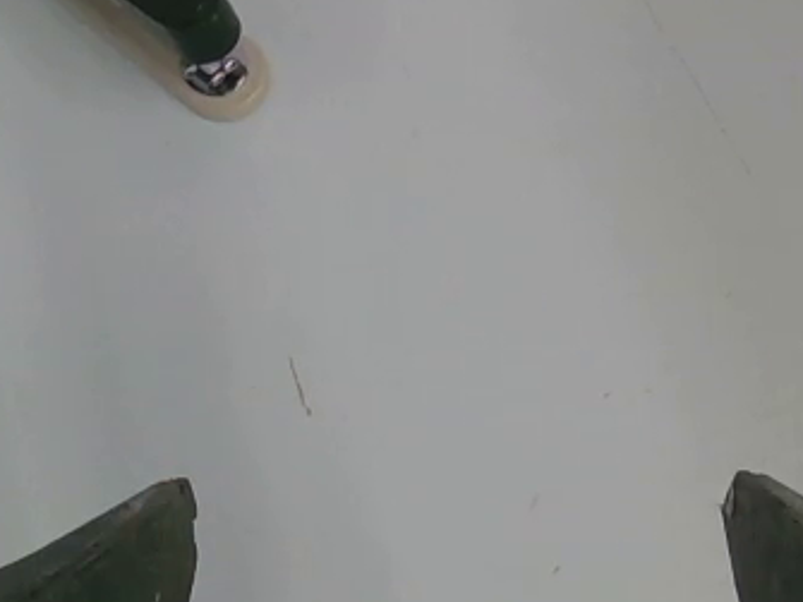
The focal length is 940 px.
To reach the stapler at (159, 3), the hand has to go left.
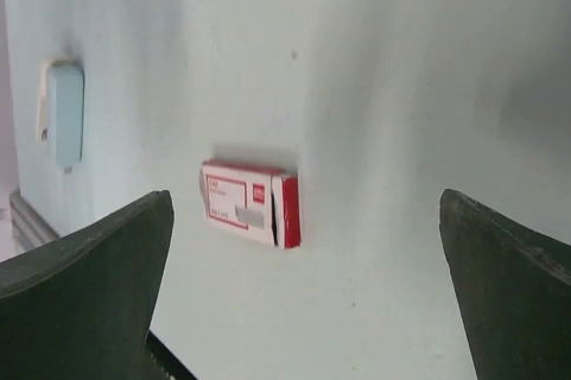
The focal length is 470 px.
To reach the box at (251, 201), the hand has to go left.
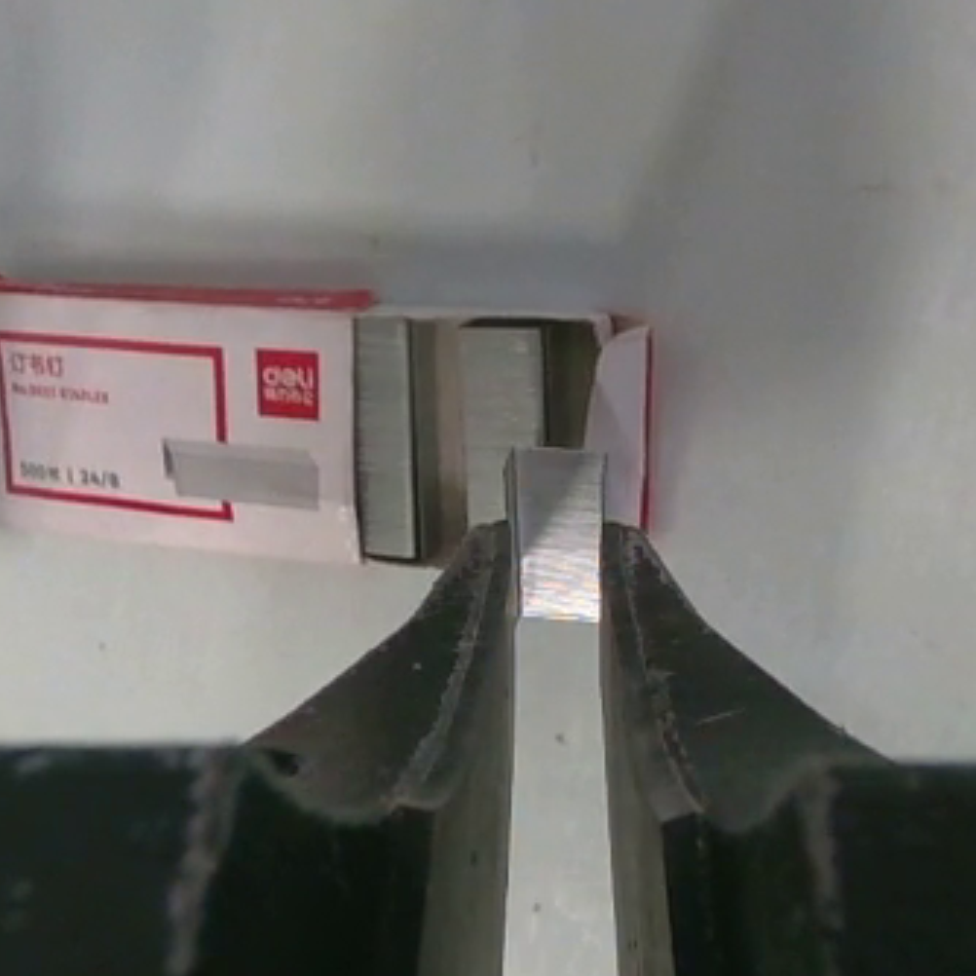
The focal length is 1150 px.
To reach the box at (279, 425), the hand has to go left.
